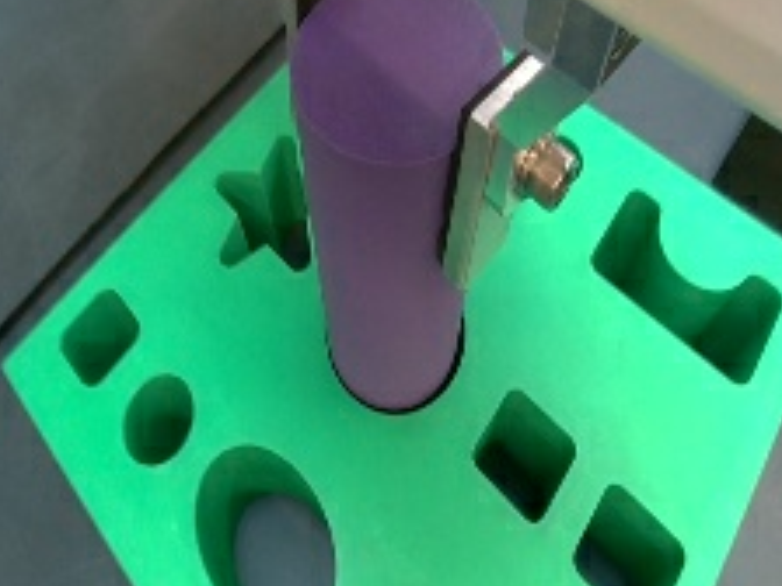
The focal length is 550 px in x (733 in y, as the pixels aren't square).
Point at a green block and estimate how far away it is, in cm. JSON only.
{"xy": [553, 531], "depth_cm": 17.3}
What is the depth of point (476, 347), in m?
0.200
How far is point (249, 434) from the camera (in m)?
0.194
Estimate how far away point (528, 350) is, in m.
0.199
